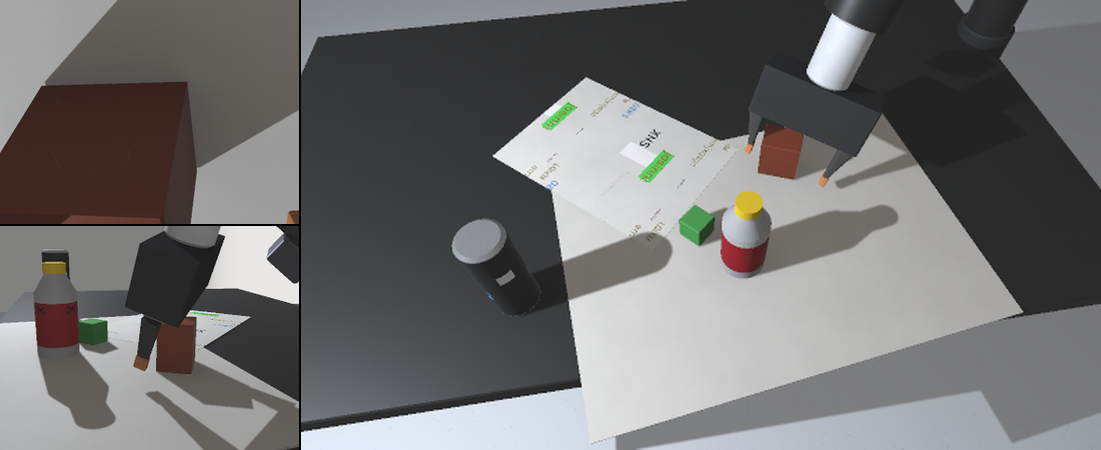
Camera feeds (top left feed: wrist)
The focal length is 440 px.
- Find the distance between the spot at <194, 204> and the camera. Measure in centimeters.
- Approximately 18.8 cm.
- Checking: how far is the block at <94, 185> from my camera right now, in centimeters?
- Approximately 11.6 cm.
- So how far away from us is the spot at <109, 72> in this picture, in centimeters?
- Approximately 15.3 cm.
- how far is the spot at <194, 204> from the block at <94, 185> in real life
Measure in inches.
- Approximately 3.2 in.
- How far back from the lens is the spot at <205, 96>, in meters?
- Approximately 0.153 m.
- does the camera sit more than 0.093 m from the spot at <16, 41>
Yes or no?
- Yes.
